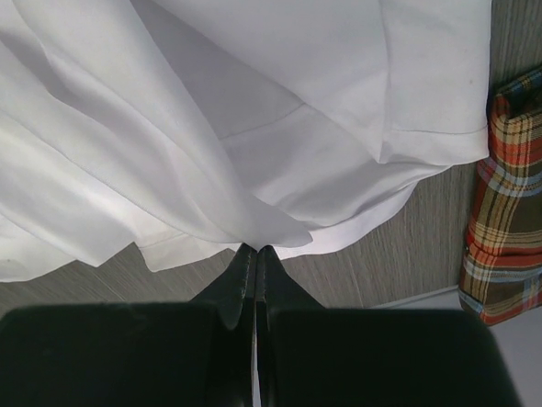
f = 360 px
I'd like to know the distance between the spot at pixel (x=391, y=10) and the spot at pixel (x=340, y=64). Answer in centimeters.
about 3.8 cm
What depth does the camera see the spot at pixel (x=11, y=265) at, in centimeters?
about 28.7 cm
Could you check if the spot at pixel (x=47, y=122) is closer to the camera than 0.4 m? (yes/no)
yes
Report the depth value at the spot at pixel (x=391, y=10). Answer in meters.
about 0.194 m
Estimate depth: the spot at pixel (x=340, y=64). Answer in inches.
about 8.2 in
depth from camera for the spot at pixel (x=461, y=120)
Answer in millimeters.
about 234 mm
